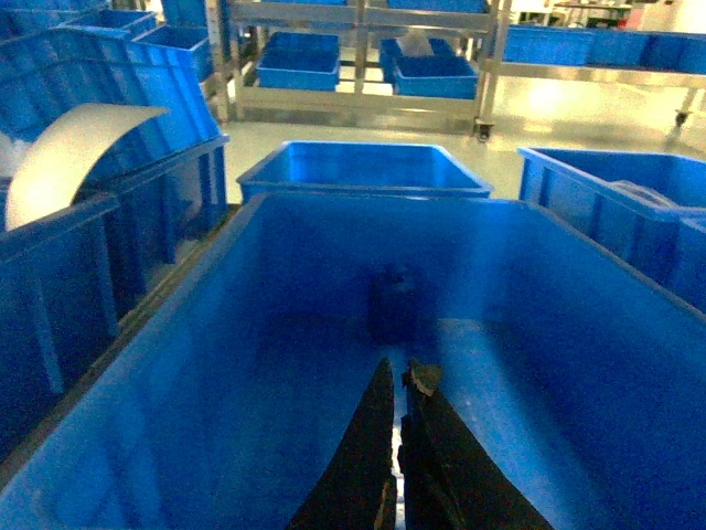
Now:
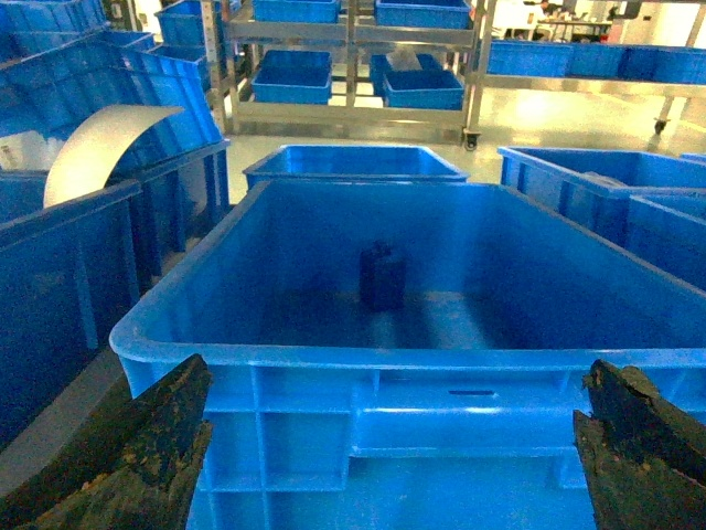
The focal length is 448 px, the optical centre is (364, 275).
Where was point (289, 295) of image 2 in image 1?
[287, 320]
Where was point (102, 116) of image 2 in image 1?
[71, 119]
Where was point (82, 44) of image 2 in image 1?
[49, 33]
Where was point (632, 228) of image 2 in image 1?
[681, 257]
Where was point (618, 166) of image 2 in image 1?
[650, 171]
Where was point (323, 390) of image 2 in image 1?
out of view
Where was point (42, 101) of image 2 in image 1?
[6, 97]
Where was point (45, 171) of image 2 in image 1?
[9, 180]
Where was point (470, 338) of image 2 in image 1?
[492, 381]
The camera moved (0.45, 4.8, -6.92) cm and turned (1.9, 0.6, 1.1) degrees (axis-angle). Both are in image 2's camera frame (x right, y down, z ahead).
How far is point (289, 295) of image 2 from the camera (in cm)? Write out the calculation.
In image 1: (287, 320)
Lens distortion: small
Corrected for the turn = (287, 320) rotated by (-1.9, -0.6, -1.1) degrees = (283, 337)
Parallax in y = 337 - 295 = 42 px
Pixels from centre = 337 - 275 = 62 px
Depth = (focal length * move down - pixels from centre * move ahead) / parallax = (448 * 4.8 - 62 * (-6.92)) / 42 = (2150.4 - (-429.04)) / 42 = 2579.44 / 42 = 61.4 cm
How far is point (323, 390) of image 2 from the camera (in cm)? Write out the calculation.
In image 1: out of view, so can't triangulate
Depth by eye ≈ 19.0 cm
